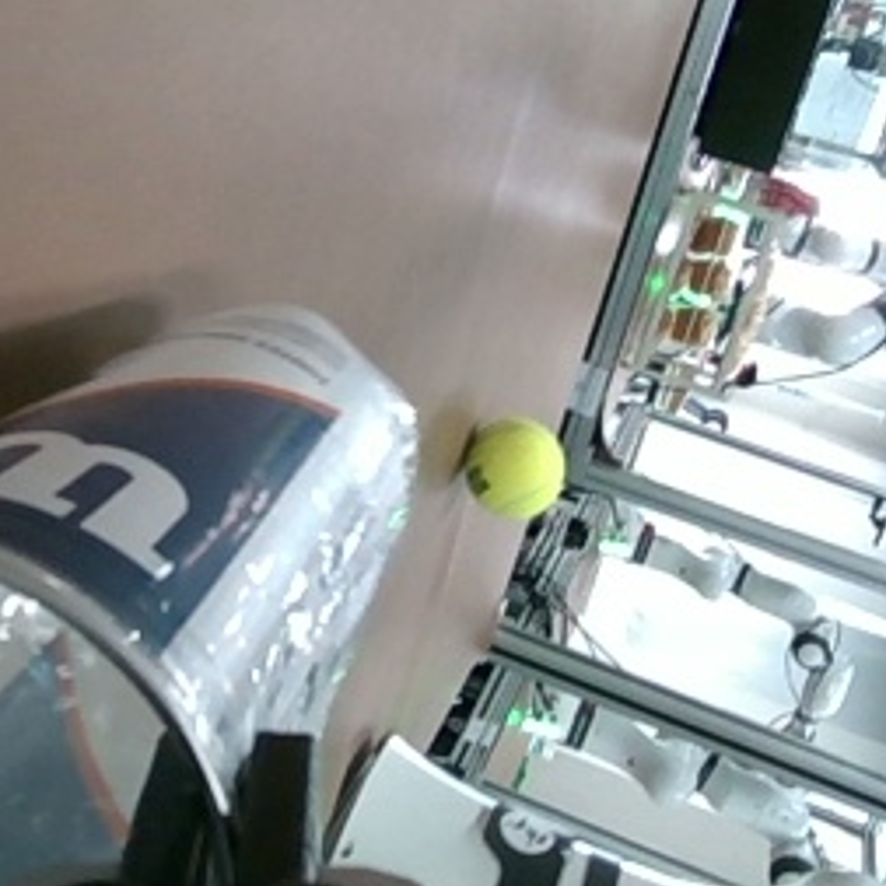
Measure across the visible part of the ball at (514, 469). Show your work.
Actual span ≈ 6.6 cm
Edge pixels: (514, 418), (514, 516)
Span in pixels = 516 - 418 = 98 px
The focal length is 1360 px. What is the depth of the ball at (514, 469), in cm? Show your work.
Depth = focal length · actual span / span in pixels = 1360 · 6.6 / 98 = 91.6 cm
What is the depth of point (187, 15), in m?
0.290
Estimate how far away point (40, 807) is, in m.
0.209
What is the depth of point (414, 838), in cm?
89.1
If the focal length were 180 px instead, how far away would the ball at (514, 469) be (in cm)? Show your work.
Depth = focal length · actual span / span in pixels = 180 · 6.6 / 98 = 12.1 cm
